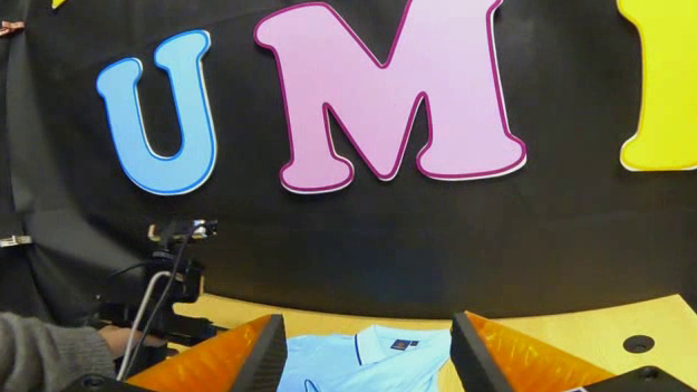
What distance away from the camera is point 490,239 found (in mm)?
496

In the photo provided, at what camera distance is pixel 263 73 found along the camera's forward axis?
49.0cm

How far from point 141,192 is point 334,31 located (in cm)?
52.0

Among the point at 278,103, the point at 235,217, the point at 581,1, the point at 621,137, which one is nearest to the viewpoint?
the point at 581,1

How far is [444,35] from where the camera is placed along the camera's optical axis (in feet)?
1.308

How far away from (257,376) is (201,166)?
0.539 metres

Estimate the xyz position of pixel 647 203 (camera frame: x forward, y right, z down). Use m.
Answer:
(0.394, 0.440, 0.028)

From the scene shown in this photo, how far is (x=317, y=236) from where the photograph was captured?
1.905 feet

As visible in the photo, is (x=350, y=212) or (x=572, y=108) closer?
(x=572, y=108)

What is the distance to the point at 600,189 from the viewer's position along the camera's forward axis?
16.25 inches

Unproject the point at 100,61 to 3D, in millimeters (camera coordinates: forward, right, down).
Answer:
(560, -520, -295)

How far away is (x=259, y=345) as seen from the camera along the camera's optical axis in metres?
0.123

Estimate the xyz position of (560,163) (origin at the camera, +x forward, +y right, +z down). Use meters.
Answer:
(0.418, 0.284, -0.043)

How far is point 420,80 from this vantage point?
0.430 meters

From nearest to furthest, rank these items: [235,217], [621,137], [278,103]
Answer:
[621,137] < [278,103] < [235,217]

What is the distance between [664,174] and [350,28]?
515 mm

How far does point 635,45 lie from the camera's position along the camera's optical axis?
1.032 ft

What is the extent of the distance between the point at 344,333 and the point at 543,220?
41.4 centimetres

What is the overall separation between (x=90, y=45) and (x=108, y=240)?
530 mm

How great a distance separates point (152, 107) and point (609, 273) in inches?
33.76

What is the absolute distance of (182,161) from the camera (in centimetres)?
58.6

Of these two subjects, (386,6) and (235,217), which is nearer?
(386,6)
